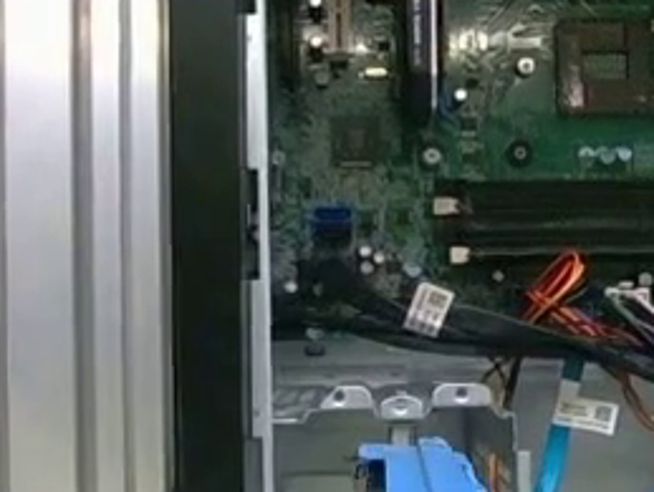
Q1. Who's closer to the camera, the spot at pixel (506, 440) or the spot at pixel (39, 473)? Answer in JSON.
A1. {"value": "spot at pixel (506, 440)"}

Q2. Out of the spot at pixel (34, 432) and the spot at pixel (425, 44), which one is the farther away? Answer in JSON.
A2. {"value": "spot at pixel (34, 432)"}

Q3. For this image, determine the depth of the spot at pixel (513, 59). [mm] Answer in JSON.
A3. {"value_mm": 444}

